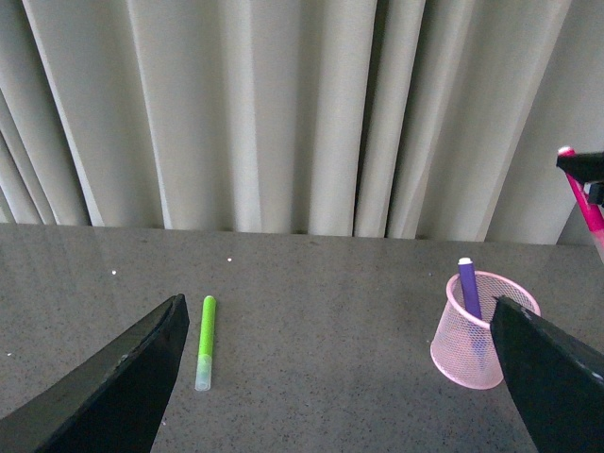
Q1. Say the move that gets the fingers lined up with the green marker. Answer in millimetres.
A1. left by 120, down by 254

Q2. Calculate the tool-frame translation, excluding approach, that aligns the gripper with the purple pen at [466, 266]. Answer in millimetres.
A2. right by 165, down by 159

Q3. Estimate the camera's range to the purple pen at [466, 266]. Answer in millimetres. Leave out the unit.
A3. 394

